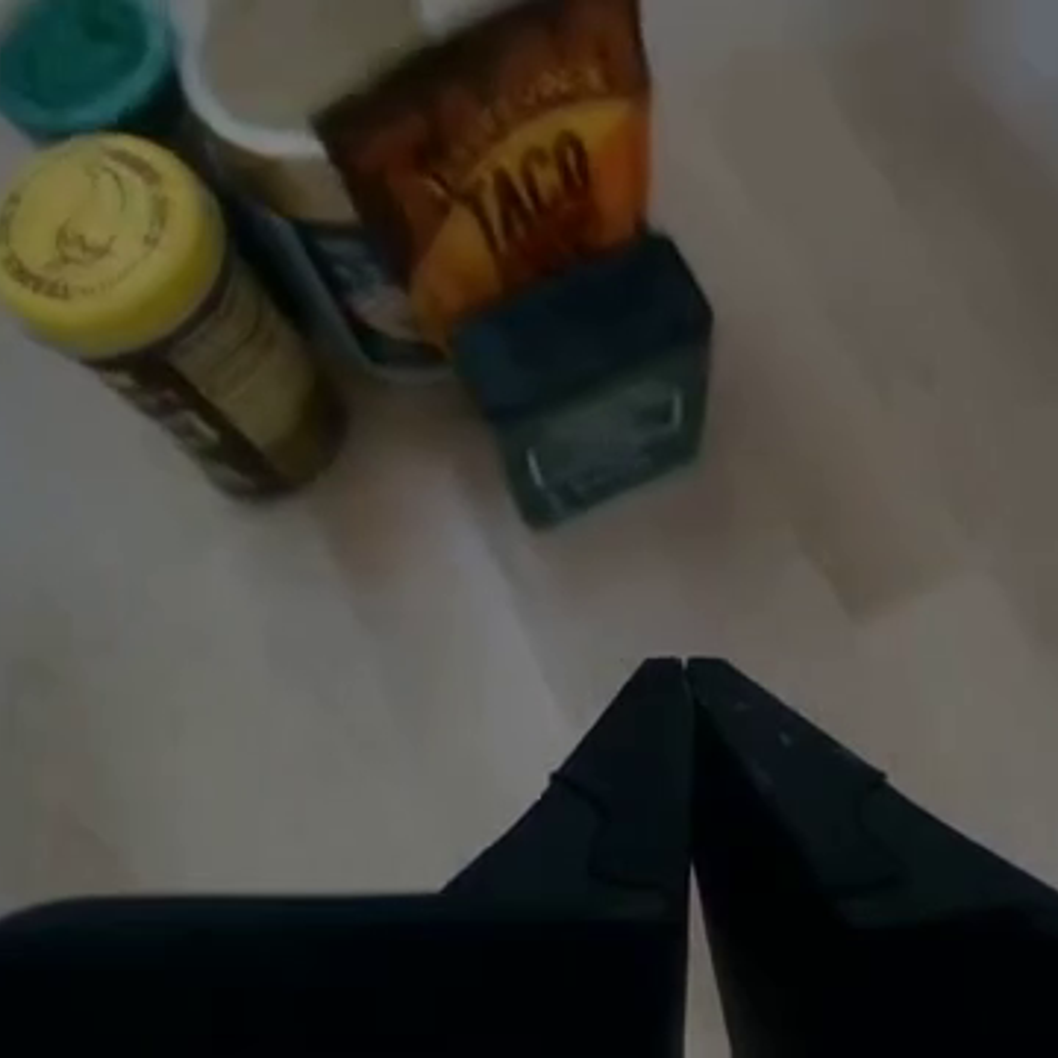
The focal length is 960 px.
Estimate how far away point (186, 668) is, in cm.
28.4
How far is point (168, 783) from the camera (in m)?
0.274
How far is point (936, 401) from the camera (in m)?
0.298
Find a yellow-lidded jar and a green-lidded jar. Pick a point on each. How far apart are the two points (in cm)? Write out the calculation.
Yellow-lidded jar: at (121, 280), depth ≈ 19.7 cm
Green-lidded jar: at (80, 54), depth ≈ 21.8 cm
Difference in the image plane ≈ 6.1 cm
Depth difference = 21.8 − 19.7 = 2.1 cm
Straight-line distance = √(difference in the image plane² + depth difference²) = √(6.1² + 2.1²) = 6.5 cm
